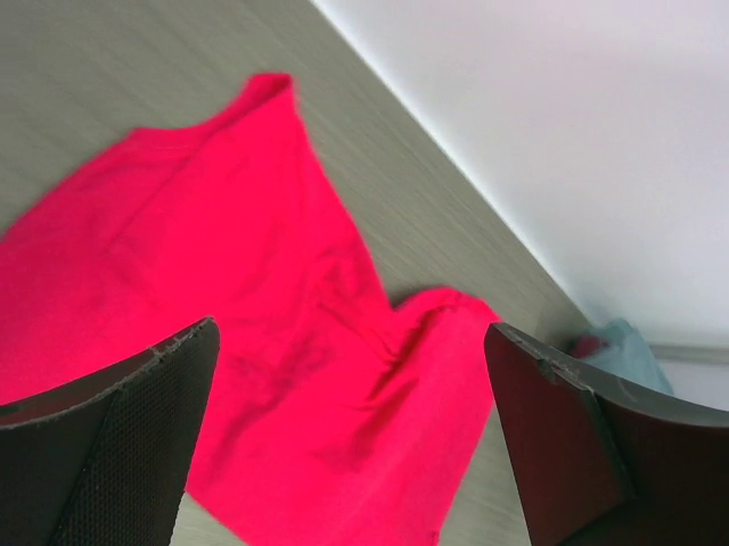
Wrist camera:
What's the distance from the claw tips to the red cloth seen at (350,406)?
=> ~0.397 m
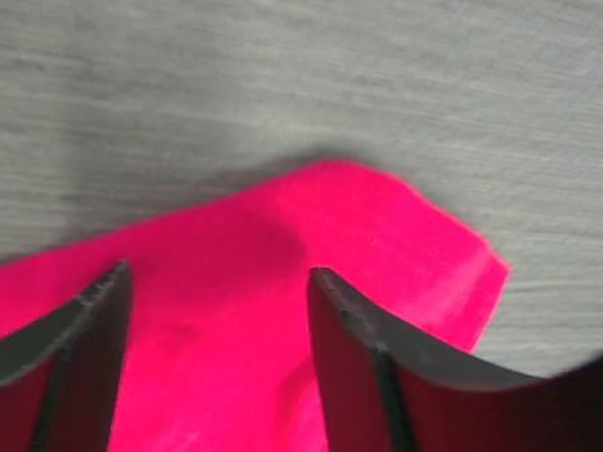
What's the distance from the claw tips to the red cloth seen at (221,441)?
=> ~0.070 m
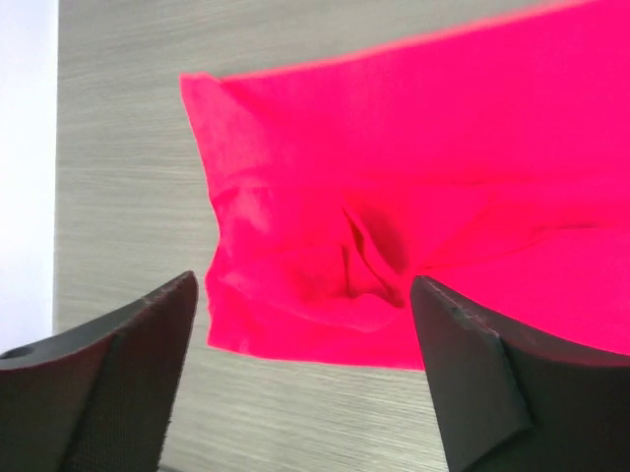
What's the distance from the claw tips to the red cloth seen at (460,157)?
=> ~0.149 m
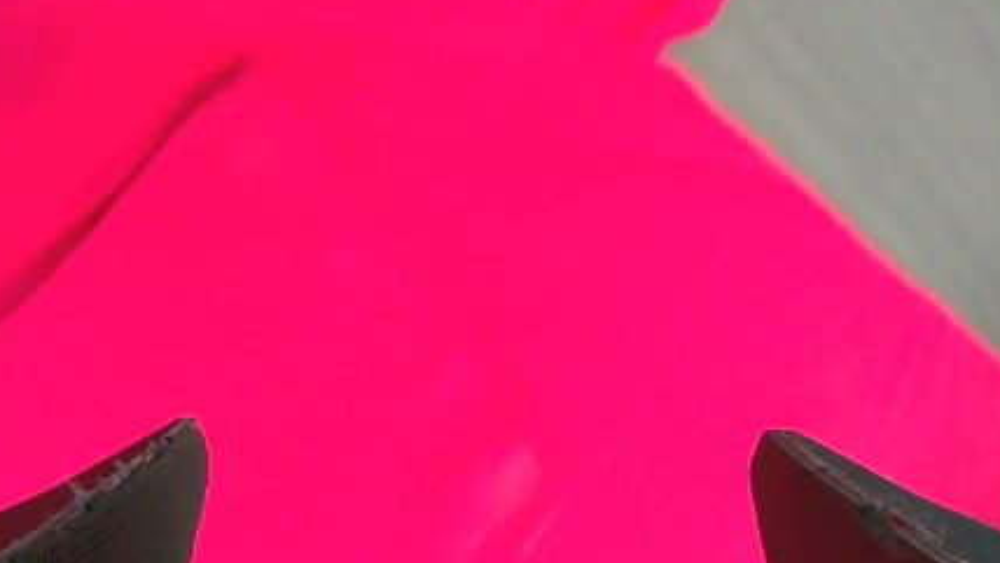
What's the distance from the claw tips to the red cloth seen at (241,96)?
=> ~0.143 m
